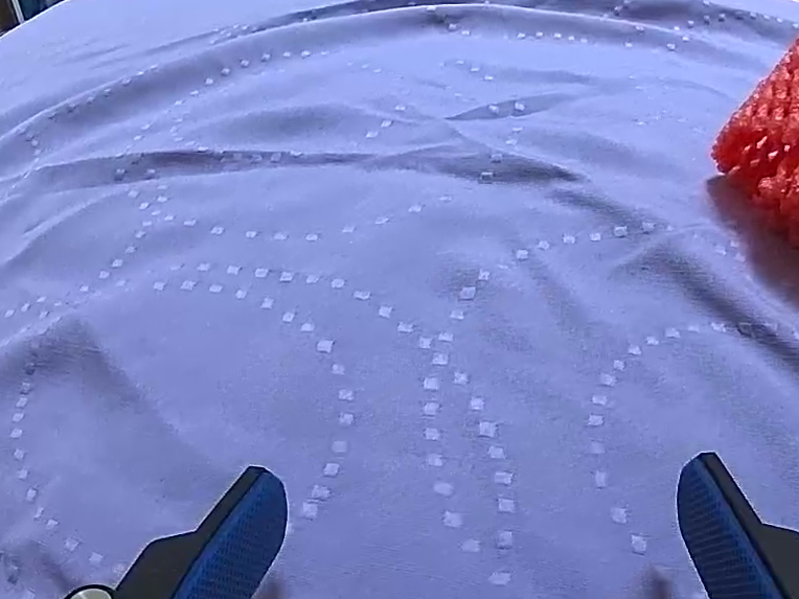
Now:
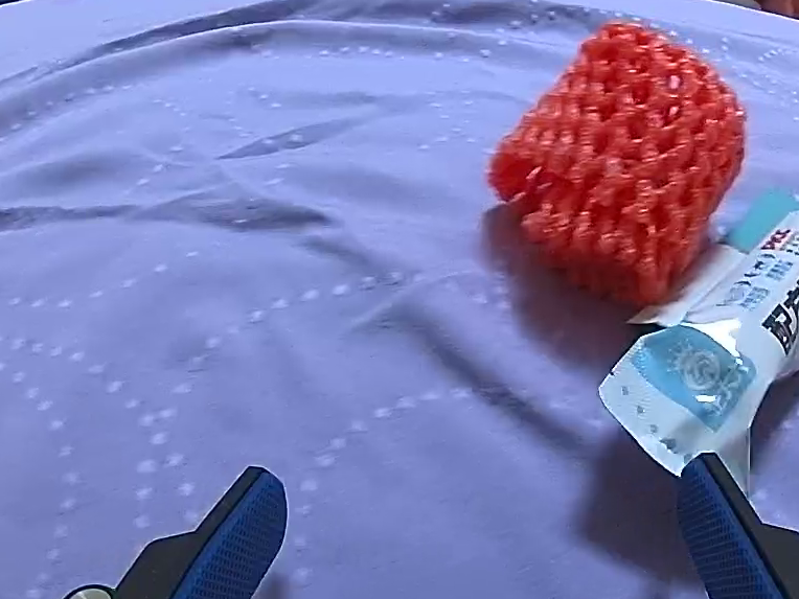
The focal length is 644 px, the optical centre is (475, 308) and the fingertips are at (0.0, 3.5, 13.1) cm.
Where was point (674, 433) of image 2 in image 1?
out of view
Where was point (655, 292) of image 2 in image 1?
out of view
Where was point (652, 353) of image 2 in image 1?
out of view
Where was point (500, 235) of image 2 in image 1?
[724, 200]
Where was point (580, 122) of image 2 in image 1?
out of view
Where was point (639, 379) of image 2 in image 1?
out of view
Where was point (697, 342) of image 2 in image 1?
out of view
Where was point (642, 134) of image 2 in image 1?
out of view
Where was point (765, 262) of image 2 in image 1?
out of view
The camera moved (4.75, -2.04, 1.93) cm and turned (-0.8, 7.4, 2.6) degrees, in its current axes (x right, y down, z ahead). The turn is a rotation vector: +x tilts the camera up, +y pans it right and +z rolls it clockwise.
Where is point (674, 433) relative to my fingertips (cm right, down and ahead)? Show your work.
In image 1: out of view, so can't triangulate
Estimated depth ≈ 12.1 cm
Right of the camera ≈ 3.9 cm
Down from the camera ≈ 2.5 cm
From the fingertips = (right, down, depth) - fingertips = (3.9, 2.5, 12.1) - (0.0, 3.5, 13.1) = (3.9, -1.0, -1.0) cm
Is that point where the fingertips would close? maybe
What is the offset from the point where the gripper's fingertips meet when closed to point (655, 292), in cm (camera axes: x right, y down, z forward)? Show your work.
In image 1: out of view, so can't triangulate
Estimated depth ≈ 15.8 cm
Right of the camera = (x - centre x) * depth / focal length = (655 - 475) * 15.8 / 644 = 4.4 cm
Down from the camera = (y - centre y) * depth / focal length = (292 - 308) * 15.8 / 644 = -0.4 cm
From the fingertips = (right, down, depth) - fingertips = (4.4, -0.4, 15.8) - (0.0, 3.5, 13.1) = (4.4, -3.9, 2.7) cm
Is that point where the fingertips would close? no
